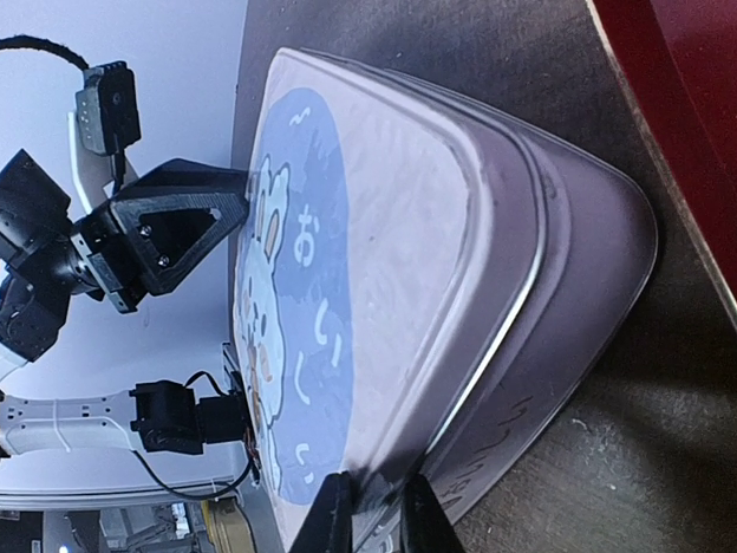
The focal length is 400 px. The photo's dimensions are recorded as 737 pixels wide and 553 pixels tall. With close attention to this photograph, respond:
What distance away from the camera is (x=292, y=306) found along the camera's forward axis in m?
0.130

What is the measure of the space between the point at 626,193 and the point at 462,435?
0.066 m

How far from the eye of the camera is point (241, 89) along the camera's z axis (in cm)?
55.5

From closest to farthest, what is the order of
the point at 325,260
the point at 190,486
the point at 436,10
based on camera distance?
the point at 325,260 → the point at 436,10 → the point at 190,486

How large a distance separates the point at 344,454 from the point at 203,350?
648 mm

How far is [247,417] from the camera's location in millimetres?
471

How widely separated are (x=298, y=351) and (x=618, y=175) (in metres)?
0.105

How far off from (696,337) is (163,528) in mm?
1413

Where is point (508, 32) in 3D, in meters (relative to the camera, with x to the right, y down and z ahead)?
(0.051, -0.090, 0.122)

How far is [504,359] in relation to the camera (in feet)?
0.234

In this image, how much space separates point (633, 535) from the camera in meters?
0.082

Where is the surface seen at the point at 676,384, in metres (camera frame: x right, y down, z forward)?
(0.078, 0.028, 0.079)

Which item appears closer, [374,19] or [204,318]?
[374,19]

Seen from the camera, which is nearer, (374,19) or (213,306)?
(374,19)

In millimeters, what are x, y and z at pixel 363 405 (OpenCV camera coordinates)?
(-1, 28, 84)

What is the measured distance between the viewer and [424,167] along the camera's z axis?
0.226ft

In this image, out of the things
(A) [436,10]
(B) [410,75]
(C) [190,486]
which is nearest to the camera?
(A) [436,10]

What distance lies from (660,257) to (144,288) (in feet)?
0.841

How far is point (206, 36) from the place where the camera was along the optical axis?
0.606 m

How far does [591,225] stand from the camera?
6.7 cm

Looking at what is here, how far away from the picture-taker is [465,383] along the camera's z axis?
0.071 m

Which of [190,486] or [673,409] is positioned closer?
[673,409]

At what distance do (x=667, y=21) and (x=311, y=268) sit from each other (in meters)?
0.123
